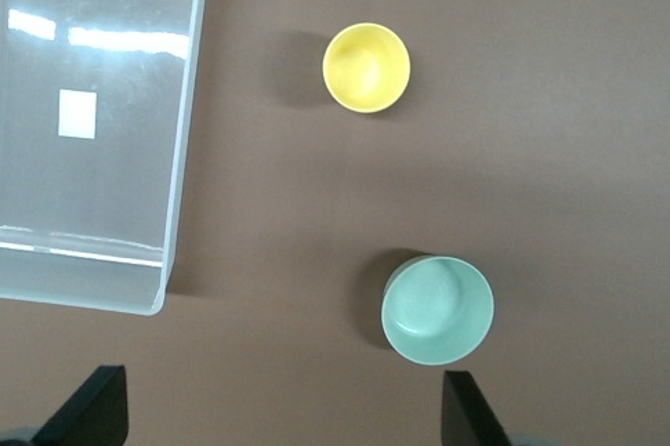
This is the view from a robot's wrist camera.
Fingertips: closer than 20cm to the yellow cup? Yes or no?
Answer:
No.
